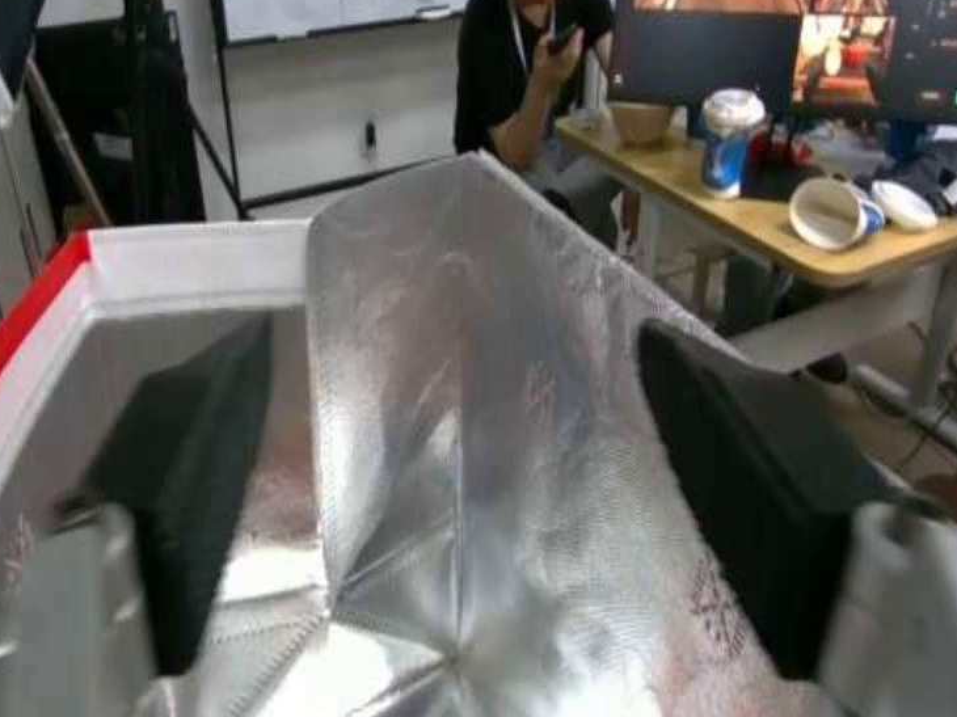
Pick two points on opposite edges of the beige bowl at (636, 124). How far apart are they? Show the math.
Real size ≈ 10.7 cm
Edge pixels: (615, 124), (669, 124)
Size in pixels = 669 - 615 = 54 px
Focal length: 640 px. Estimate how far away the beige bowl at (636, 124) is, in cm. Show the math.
Depth = focal length · real size / size in pixels = 640 · 10.7 / 54 = 126.8 cm
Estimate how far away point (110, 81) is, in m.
2.27
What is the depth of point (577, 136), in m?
1.45
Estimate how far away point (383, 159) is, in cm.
295.7
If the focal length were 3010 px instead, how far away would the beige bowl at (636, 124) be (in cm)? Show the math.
Depth = focal length · real size / size in pixels = 3010 · 10.7 / 54 = 596.4 cm
